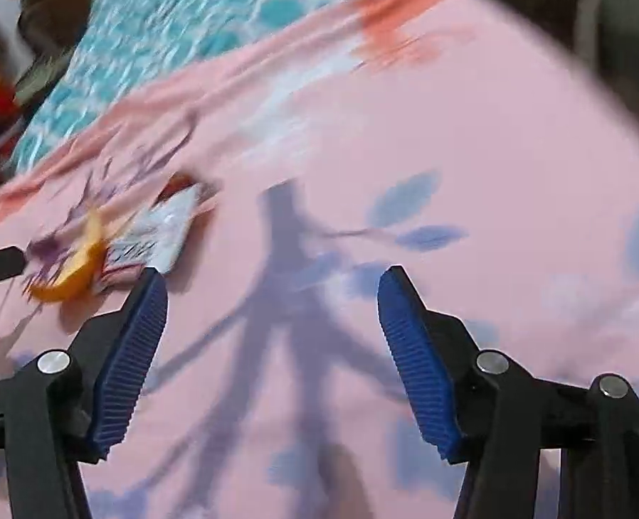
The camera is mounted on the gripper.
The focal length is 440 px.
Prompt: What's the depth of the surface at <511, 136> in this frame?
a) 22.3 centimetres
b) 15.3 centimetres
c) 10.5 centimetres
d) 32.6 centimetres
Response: a)

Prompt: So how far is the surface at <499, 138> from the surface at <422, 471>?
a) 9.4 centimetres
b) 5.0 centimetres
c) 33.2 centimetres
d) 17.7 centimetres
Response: d)

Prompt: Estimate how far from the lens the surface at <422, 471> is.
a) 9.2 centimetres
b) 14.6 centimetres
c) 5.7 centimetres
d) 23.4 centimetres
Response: b)

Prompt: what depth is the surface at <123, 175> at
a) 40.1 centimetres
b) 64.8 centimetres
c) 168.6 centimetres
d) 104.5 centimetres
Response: a)

